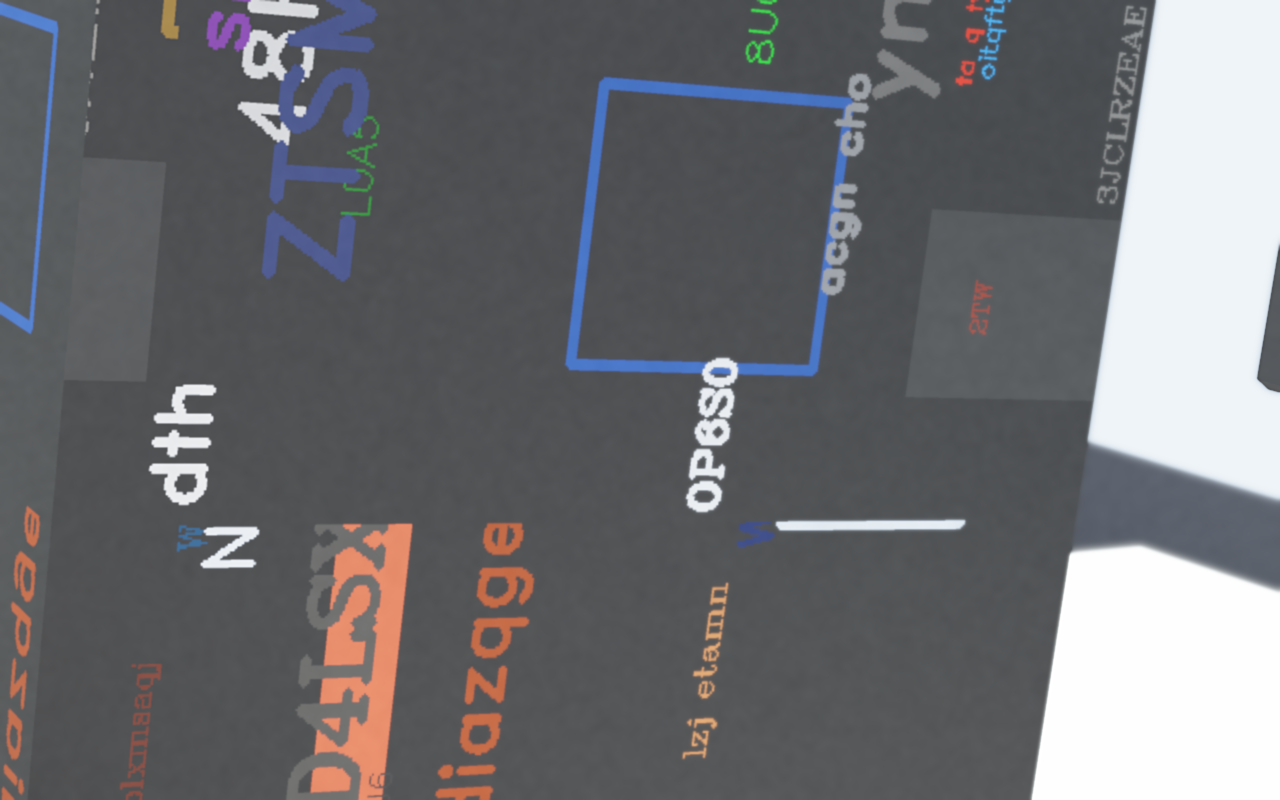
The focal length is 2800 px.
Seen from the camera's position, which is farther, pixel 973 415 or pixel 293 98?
pixel 973 415

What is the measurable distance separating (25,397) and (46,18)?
4.9 centimetres

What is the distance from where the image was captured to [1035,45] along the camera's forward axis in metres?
0.411

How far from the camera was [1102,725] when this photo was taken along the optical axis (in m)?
0.629

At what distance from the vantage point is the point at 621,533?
39.5cm

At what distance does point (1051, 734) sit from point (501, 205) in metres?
0.284

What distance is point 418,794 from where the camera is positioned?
0.388 metres

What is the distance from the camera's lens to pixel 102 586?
359 mm

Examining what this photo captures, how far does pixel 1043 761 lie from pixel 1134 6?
8.81 inches

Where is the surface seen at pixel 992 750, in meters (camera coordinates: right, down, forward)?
(0.055, 0.055, 0.437)

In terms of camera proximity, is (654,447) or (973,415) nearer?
(654,447)

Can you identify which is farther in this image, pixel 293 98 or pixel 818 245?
pixel 818 245

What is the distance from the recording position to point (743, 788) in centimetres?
41.5

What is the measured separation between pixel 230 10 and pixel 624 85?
0.189ft

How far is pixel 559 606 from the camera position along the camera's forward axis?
0.393m

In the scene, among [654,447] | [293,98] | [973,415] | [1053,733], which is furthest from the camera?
[1053,733]

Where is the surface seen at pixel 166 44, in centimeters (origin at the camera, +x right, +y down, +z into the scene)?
(-5.9, -4.4, 34.7)

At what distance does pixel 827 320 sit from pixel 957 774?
0.259 ft

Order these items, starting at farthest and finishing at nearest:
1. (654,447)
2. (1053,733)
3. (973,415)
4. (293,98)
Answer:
(1053,733)
(973,415)
(654,447)
(293,98)

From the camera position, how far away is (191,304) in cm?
35.6

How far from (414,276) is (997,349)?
3.83 inches

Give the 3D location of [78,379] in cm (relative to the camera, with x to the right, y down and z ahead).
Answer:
(-7.0, -0.3, 35.1)

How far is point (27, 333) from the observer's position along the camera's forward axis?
364 millimetres
